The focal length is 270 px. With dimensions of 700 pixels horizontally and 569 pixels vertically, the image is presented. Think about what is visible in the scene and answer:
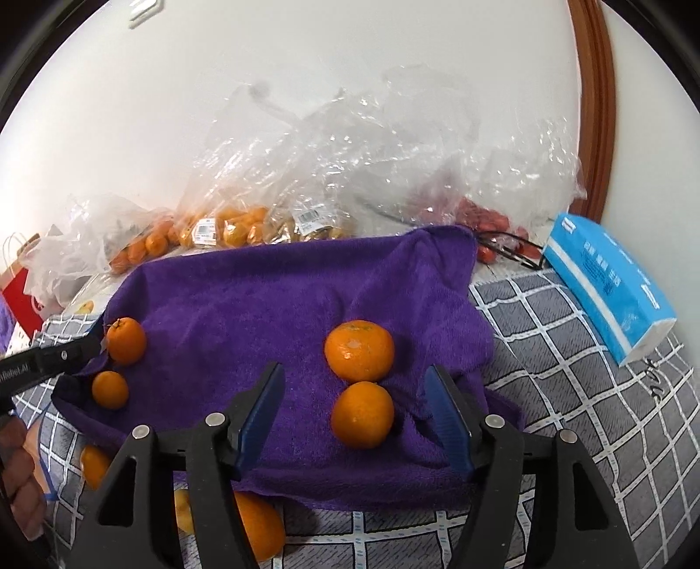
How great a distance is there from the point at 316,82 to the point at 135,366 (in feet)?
1.35

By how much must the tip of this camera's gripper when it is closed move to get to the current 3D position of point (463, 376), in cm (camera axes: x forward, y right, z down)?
(0.1, 5.6, 0.5)

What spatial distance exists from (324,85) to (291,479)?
0.43m

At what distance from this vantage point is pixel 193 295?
0.25 metres

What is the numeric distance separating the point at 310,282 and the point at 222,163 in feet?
0.75

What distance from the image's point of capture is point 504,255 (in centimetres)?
25.8

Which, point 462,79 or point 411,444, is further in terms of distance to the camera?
point 462,79

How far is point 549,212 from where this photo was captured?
0.32 meters

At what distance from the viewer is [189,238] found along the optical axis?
0.35m

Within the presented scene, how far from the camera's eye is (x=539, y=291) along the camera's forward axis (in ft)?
0.68

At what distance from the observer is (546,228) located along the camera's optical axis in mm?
311

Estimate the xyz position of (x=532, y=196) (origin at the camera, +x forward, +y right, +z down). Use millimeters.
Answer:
(295, 245, -140)

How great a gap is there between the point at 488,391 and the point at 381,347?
0.08 m

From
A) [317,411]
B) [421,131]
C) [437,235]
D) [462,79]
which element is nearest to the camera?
[317,411]

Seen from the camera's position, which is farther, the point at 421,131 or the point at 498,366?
the point at 421,131

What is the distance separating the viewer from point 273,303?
0.23 metres

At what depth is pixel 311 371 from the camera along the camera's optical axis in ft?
0.57

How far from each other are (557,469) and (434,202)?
0.27 m

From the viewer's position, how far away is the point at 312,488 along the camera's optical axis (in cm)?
9.2

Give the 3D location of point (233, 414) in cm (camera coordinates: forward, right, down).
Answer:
(7.2, -3.8, 3.6)

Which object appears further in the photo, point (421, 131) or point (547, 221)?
point (547, 221)

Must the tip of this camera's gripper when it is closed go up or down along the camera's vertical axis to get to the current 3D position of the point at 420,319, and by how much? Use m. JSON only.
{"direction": "up", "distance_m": 0.021}

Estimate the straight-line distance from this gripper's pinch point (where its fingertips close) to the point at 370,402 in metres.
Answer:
0.02

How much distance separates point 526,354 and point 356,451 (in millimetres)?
142

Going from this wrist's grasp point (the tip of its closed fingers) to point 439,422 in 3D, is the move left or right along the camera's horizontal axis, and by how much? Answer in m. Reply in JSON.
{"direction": "right", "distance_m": 0.029}

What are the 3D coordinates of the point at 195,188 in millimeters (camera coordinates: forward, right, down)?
(319, -232, -159)

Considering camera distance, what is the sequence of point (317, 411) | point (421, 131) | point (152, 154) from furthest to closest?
1. point (152, 154)
2. point (421, 131)
3. point (317, 411)
